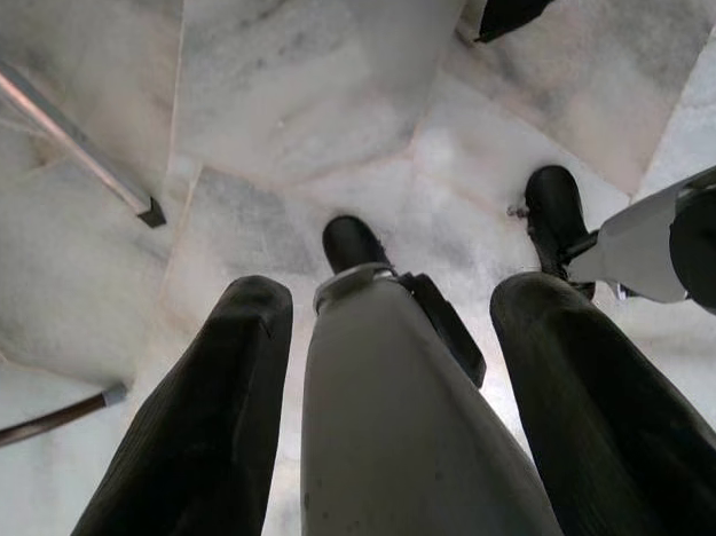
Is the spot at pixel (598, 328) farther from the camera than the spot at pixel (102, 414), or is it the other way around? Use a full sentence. Comparing the spot at pixel (598, 328) with the spot at pixel (102, 414), the object at greater depth is the spot at pixel (102, 414).
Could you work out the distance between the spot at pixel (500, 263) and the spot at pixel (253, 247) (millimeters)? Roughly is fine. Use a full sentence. Going straight from the spot at pixel (500, 263) to the spot at pixel (253, 247) covers 333 mm.
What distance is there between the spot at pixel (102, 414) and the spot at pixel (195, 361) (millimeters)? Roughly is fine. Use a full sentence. From the spot at pixel (102, 414) to the spot at pixel (195, 361) it is 696 mm.
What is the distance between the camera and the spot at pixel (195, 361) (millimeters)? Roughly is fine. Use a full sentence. The spot at pixel (195, 361) appears at a camera distance of 68 mm.
